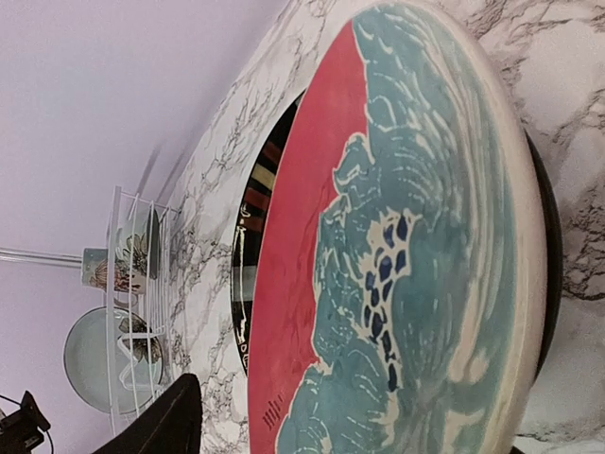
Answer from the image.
* **farthest of the spot at pixel (x=282, y=207) and the spot at pixel (x=545, y=428):** The spot at pixel (x=282, y=207).
* **est. distance the spot at pixel (x=160, y=39) to the spot at pixel (x=42, y=302):** 90cm.
* **the spot at pixel (x=42, y=302) camera range:** 78cm.
* **point-to-point distance the spot at pixel (x=545, y=428)–the spot at pixel (x=69, y=436):** 108cm.
* **more distant: the spot at pixel (x=50, y=386) or the spot at pixel (x=160, y=39):** The spot at pixel (x=50, y=386).
* **depth at the spot at pixel (x=117, y=141):** 48cm.
